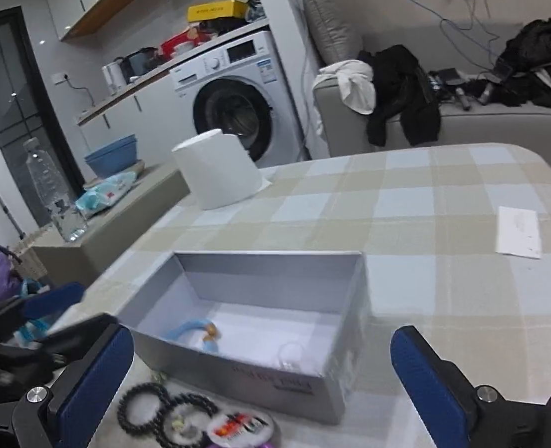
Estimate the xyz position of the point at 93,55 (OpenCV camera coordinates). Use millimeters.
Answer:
(-1571, -1504, 2047)

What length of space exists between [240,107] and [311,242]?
128.5 centimetres

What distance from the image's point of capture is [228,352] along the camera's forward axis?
237mm

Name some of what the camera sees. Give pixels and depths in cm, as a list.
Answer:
- tabletop (455,211): 31.0 cm
- box (335,371): 14.3 cm

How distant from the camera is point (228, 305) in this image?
0.945 feet

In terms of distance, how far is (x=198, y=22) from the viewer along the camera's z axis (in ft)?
4.454

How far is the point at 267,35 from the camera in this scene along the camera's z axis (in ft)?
3.991

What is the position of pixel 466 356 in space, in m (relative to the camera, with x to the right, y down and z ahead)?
(0.132, 0.088, 0.166)

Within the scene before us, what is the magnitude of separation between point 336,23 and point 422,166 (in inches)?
44.24

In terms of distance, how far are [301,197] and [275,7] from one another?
45.17 inches

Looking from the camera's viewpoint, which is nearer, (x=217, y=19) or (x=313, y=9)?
(x=313, y=9)

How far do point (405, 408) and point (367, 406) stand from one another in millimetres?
25

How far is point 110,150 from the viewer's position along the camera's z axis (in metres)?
0.704

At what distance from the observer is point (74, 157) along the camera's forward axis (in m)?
2.016

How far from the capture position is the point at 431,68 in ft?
4.181

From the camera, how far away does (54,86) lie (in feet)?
5.827

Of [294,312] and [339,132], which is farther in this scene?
[339,132]
